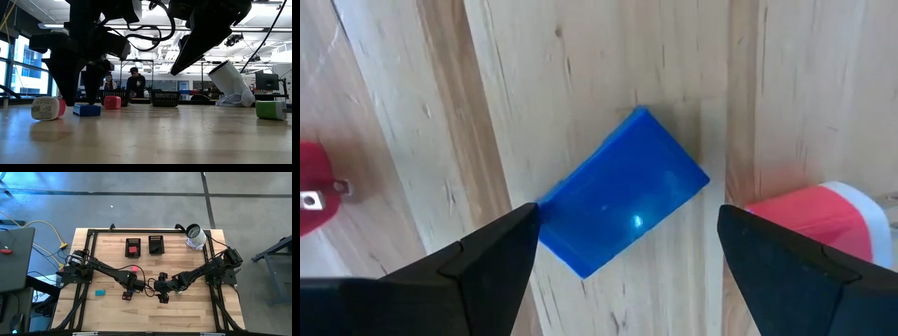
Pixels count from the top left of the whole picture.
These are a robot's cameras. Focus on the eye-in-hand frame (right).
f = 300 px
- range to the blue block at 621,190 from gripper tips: 14 millimeters
